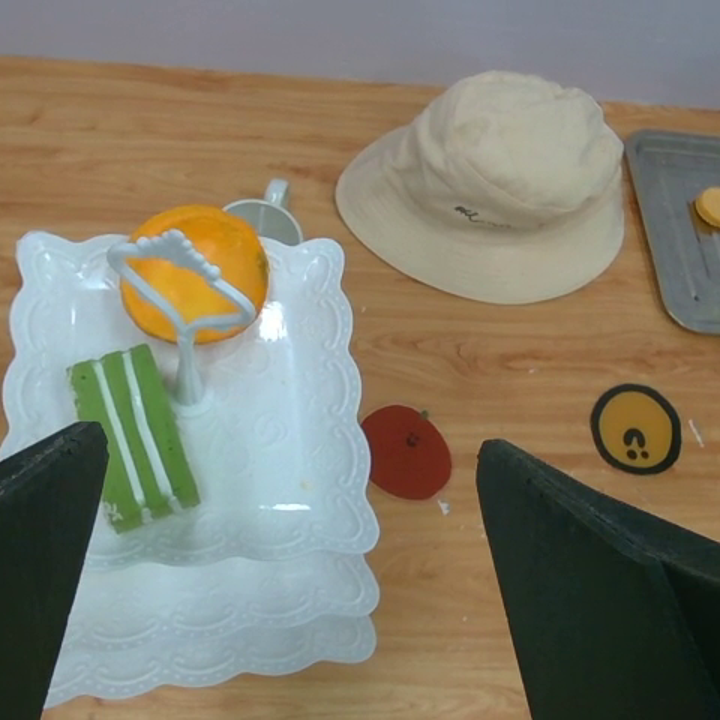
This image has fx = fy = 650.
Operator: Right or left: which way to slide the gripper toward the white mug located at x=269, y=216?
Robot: Left.
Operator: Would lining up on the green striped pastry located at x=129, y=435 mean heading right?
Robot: No.
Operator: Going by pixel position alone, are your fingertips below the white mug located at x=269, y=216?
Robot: Yes.
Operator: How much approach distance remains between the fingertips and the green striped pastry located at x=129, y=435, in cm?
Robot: 5.1 cm.
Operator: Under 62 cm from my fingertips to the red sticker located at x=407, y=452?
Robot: Yes.
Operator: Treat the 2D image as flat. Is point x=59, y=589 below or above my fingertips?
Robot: Below.
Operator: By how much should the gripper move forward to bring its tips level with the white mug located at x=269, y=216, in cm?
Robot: 35.4 cm.
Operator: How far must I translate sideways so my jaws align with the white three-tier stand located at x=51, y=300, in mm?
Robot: Left by 106 mm.
